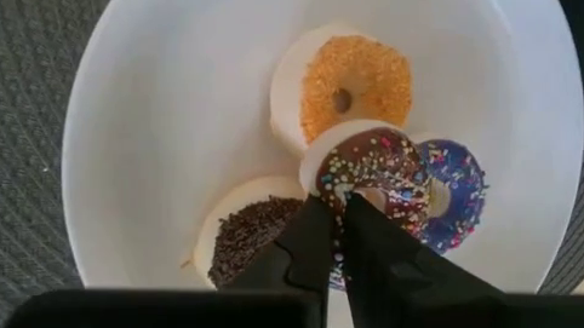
Q: If I tell you to grab whichever is farther left in the image, which do you take, the orange-topped donut @ x=354, y=87 or the blue donut @ x=453, y=194?
A: The orange-topped donut.
Q: Which side of the dark chocolate donut @ x=247, y=234, left or right in the camera view, faces away from the orange-topped donut @ x=354, y=87?
A: Left.
Q: If a flashlight at the blue donut @ x=453, y=194 were aimed straight at the dark chocolate donut @ x=247, y=234, which way across the photo would its beam point, left or right?
A: Left.
Q: Reading the photo as a north-up map, which of the orange-topped donut @ x=354, y=87 or the dark chocolate donut @ x=247, y=234 would you reach first when walking in from its southern edge?
A: The dark chocolate donut.
